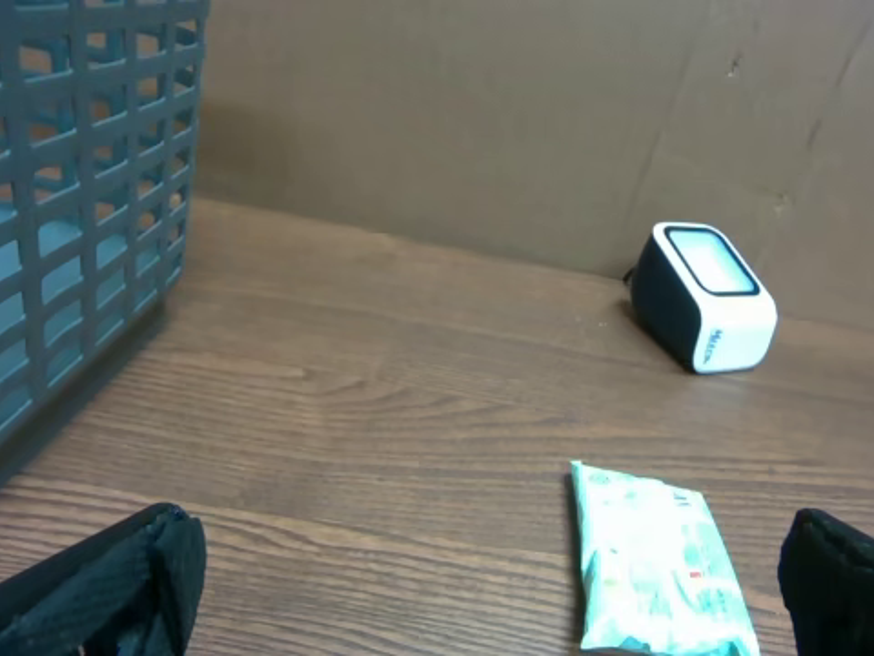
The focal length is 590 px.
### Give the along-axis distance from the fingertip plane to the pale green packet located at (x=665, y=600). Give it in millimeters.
About 111 millimeters.

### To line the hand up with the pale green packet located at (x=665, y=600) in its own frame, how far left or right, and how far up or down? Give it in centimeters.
Move 8.4 centimeters right and 15.1 centimeters down.

